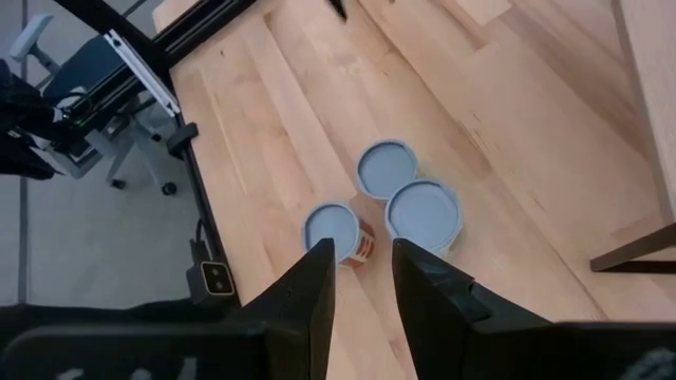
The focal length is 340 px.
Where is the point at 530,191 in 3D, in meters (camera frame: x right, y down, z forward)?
(0.194, -0.002, 0.341)

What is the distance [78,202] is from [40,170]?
627 millimetres

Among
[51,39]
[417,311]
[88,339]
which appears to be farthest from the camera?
[51,39]

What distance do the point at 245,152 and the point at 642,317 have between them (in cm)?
47.0

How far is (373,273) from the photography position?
1.230 ft

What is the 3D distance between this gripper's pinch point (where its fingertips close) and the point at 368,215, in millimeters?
290

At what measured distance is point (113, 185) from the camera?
189.3cm

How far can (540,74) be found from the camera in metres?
0.371

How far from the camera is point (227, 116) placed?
1.744 ft

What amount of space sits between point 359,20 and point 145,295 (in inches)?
62.94

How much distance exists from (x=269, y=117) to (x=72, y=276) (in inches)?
76.42

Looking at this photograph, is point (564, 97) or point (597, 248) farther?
point (564, 97)

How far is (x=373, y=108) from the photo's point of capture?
43.7 cm

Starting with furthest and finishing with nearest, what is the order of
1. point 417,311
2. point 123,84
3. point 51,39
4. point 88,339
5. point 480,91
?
1. point 51,39
2. point 123,84
3. point 480,91
4. point 417,311
5. point 88,339

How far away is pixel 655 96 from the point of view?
0.196m

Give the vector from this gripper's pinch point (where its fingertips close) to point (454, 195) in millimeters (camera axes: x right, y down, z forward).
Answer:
(89, -16, 179)

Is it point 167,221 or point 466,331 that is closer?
point 466,331

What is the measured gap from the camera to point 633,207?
305mm

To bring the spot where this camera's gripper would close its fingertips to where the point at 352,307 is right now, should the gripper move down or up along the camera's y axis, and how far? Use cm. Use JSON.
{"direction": "down", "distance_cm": 10.6}

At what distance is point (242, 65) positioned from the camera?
553 millimetres

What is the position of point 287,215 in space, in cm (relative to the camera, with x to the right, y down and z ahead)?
(-6.2, 2.9, 43.8)

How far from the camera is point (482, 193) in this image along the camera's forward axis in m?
0.358

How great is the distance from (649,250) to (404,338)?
0.217 m

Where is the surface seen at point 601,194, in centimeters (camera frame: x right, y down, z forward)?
(24.8, 0.1, 31.7)

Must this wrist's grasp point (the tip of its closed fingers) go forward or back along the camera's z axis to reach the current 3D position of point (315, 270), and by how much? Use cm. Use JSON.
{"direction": "back", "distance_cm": 2.9}

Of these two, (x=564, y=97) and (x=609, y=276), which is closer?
(x=609, y=276)

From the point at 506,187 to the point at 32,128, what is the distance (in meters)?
0.785
